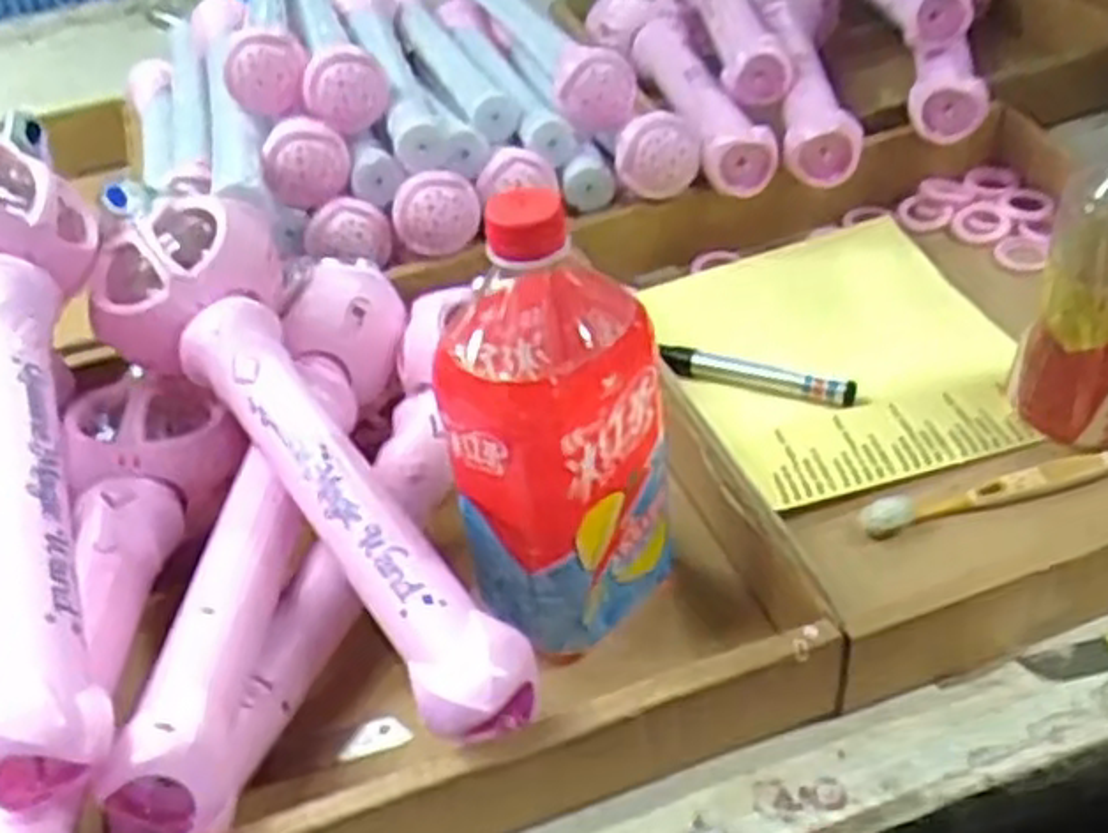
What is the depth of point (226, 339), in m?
0.500
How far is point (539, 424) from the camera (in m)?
0.451
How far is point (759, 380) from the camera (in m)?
0.662
